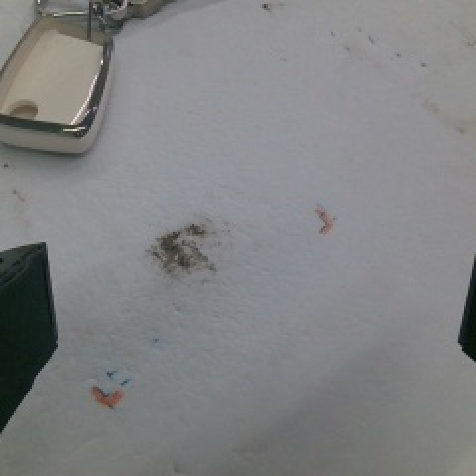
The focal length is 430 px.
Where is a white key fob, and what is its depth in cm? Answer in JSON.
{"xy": [46, 100], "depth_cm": 16.8}
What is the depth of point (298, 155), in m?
0.184
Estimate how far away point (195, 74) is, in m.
0.203
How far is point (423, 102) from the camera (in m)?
0.210
